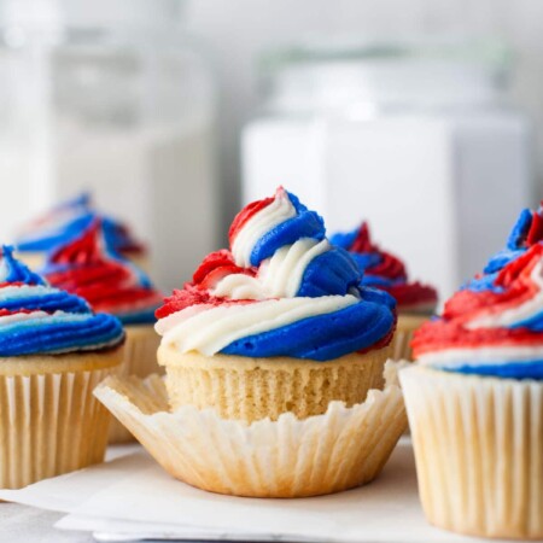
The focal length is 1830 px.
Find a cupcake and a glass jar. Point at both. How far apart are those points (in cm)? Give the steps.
Cupcake: at (270, 365), depth ≈ 50.9 cm
Glass jar: at (397, 146), depth ≈ 89.0 cm
Offset across the image ≈ 10.7 cm
Depth offset = 89.0 - 50.9 = 38.1 cm
Total distance = √(offset across the image² + depth offset²) = √(10.7² + 38.1²) = 39.6 cm
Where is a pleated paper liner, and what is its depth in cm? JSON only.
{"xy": [261, 441], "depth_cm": 50.1}
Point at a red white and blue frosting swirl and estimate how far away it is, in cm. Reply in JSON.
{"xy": [276, 293], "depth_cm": 51.6}
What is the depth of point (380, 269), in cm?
62.2
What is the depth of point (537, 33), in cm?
99.3
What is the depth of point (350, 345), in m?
0.513
